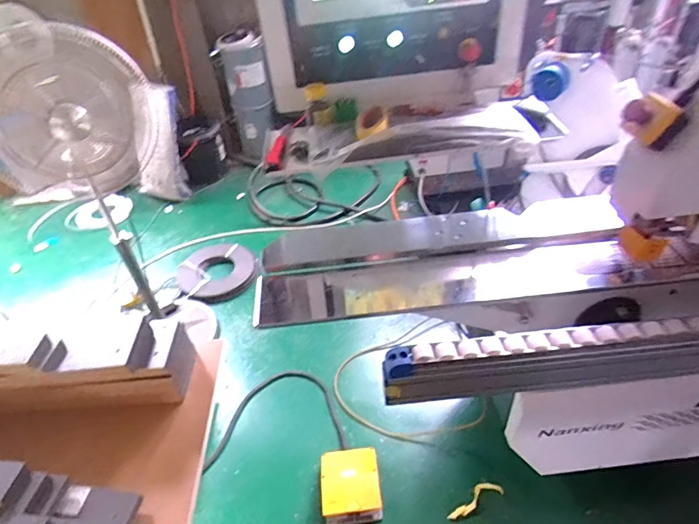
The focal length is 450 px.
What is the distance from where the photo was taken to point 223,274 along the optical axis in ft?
7.36

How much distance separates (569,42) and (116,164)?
2.17m

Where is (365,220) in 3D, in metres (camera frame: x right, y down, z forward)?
(0.094, -0.243, 2.623)

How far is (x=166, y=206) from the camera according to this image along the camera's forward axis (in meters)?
2.74

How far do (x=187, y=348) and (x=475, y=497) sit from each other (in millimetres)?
1059

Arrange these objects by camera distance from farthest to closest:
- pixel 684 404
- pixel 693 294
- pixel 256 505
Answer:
1. pixel 256 505
2. pixel 684 404
3. pixel 693 294

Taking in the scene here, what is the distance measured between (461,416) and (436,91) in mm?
1074

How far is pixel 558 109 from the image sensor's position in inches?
79.45

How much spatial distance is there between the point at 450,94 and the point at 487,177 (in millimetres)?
1377

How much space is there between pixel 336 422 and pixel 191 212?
1681 mm

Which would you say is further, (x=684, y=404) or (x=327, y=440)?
(x=327, y=440)

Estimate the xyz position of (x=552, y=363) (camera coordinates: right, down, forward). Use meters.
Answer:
(0.344, 0.173, 0.774)

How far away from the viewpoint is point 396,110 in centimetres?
105.2

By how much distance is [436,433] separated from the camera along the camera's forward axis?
1580mm

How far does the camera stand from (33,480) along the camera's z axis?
2.242 ft

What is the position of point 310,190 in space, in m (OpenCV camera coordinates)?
(-0.237, -0.427, 2.706)

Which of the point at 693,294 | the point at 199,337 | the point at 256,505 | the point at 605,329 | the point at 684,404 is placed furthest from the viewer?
the point at 199,337

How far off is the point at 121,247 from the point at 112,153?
0.37m

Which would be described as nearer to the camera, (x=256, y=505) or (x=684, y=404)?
(x=684, y=404)

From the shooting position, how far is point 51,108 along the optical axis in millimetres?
1234

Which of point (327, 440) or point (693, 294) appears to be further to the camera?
point (327, 440)

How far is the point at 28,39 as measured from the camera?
45.80 inches

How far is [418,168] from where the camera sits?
2565mm
